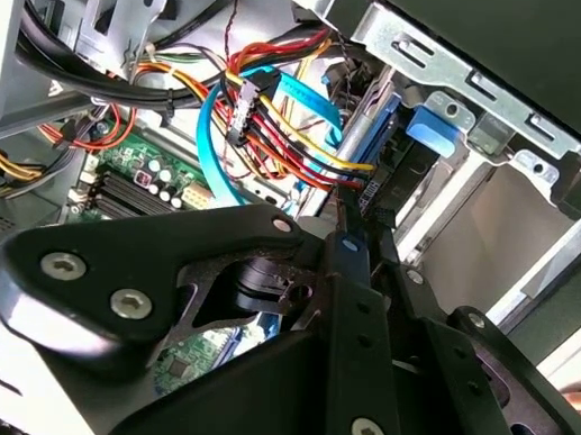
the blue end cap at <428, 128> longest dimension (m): 0.016
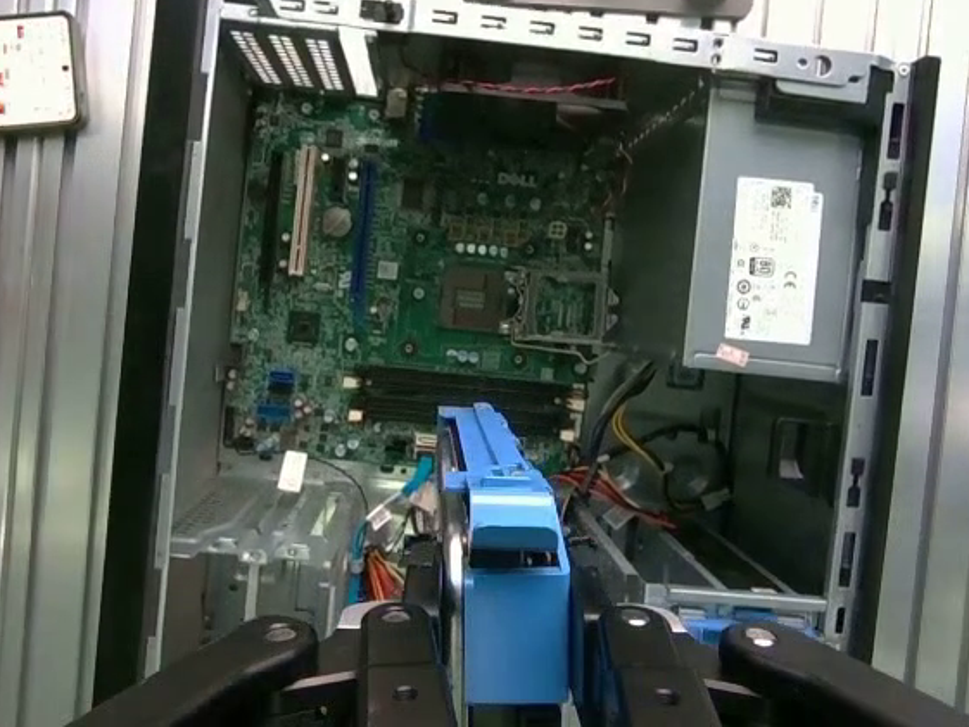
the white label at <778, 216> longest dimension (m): 0.076
